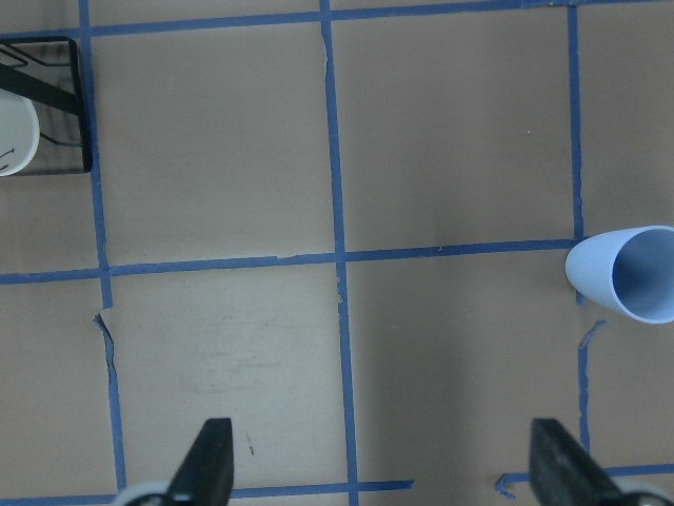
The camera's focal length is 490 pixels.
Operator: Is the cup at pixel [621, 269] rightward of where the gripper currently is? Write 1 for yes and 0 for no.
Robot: 1
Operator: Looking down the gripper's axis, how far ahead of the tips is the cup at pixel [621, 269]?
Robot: 32.9 centimetres
